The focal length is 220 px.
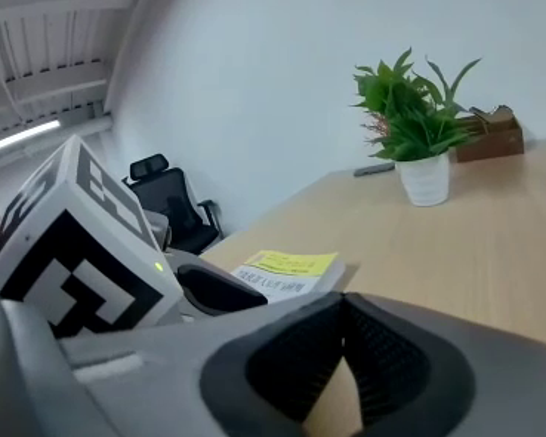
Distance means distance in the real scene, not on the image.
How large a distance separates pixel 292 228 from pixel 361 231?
0.19 m

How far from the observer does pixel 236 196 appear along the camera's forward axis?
1663 millimetres

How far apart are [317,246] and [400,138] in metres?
0.24

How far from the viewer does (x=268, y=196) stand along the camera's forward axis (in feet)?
4.59

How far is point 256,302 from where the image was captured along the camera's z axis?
0.717 ft

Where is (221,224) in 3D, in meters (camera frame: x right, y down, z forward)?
(-0.454, 0.055, 2.040)

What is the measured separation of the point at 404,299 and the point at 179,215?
2.14 metres

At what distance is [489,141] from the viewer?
1.230 ft

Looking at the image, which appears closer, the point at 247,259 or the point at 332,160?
the point at 247,259

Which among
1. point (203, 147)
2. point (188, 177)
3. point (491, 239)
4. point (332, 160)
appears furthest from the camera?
point (188, 177)

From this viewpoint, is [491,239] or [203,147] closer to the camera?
[491,239]

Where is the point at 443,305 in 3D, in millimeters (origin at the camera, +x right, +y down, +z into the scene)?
(156, 93, 171)

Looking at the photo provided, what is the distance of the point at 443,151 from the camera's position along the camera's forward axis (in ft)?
0.94

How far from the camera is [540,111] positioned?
300 mm

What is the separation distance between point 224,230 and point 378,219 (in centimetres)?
179.1

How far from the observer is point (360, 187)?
617 millimetres

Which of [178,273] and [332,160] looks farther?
[332,160]

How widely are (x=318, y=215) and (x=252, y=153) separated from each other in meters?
0.91

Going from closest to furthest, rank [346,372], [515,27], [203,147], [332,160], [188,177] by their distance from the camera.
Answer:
[346,372] < [515,27] < [332,160] < [203,147] < [188,177]

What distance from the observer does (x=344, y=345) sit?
0.10 meters

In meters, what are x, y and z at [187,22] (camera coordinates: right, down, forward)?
(-0.716, -1.321, 1.268)

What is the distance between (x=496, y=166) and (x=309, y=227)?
1.577ft

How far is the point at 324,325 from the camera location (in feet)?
0.31
